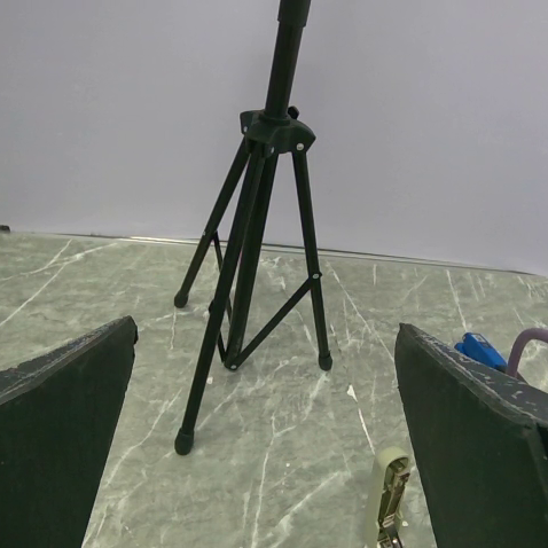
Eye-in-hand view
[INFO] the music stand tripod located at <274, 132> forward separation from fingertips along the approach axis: 9.4 inches
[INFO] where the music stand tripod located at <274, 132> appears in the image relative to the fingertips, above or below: above
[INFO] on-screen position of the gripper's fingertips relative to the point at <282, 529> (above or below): above
